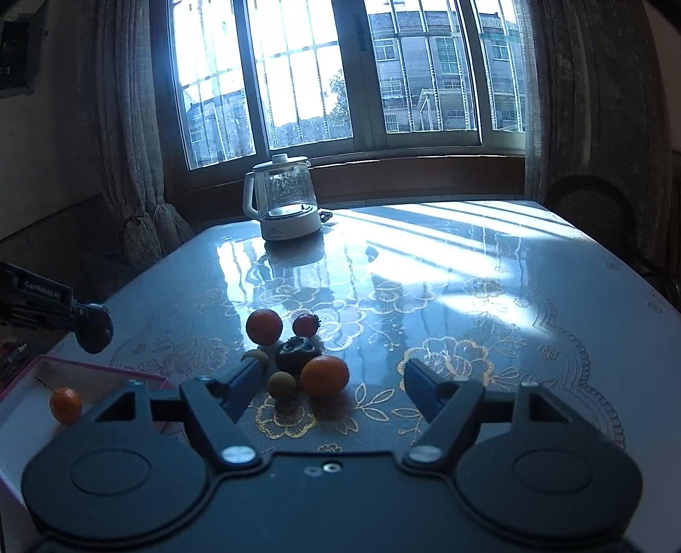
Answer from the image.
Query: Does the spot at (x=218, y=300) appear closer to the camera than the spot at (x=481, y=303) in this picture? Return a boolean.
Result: False
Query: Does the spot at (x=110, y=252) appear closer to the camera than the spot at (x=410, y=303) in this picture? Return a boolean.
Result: False
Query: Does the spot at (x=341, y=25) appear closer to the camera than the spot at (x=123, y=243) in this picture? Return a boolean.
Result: True
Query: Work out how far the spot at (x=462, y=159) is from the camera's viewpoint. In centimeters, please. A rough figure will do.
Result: Around 104 centimeters
